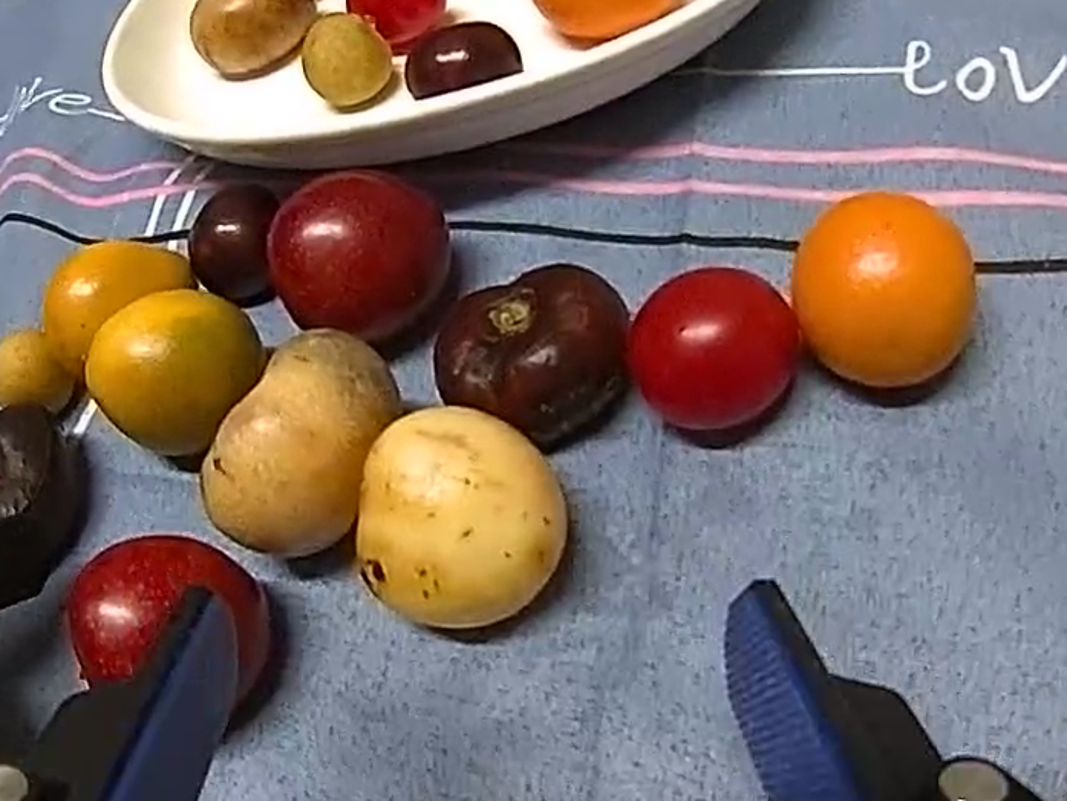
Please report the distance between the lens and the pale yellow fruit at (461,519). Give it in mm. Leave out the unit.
152

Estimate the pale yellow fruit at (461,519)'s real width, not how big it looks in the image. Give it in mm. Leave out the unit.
36

